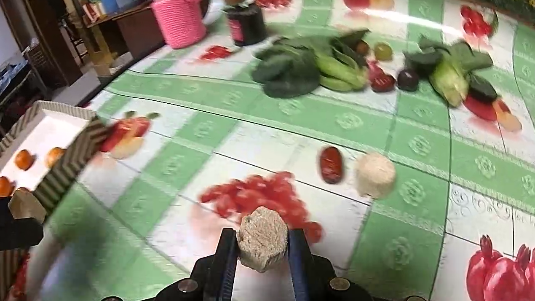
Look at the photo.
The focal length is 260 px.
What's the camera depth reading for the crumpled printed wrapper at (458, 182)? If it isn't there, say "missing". missing
Locate the tan hexagonal block with one point. If it isn't there, say "missing". (263, 243)
Find a red date and give the pixel. If it isn't there, say "missing". (330, 160)
Point to the tray, then give the depth in centimetres. If it isn't there, say "missing". (60, 123), 31.4 cm
